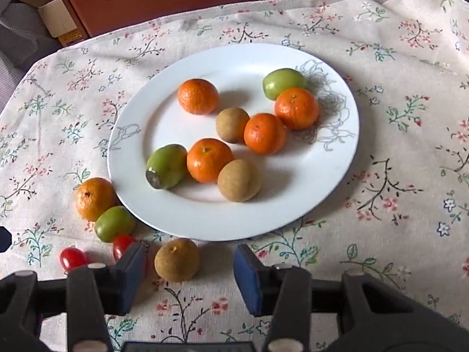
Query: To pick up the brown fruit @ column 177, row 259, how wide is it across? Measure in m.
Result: Just about 0.028 m.
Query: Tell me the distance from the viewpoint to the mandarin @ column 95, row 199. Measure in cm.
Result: It's 24.3 cm away.
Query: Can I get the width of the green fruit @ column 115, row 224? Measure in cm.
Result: I'd put it at 2.1 cm.
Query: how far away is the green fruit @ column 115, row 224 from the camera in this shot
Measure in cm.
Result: It's about 22.9 cm away.
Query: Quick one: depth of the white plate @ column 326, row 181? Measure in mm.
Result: It's about 202 mm away.
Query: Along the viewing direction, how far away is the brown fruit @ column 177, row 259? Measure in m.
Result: It's roughly 0.194 m from the lens.
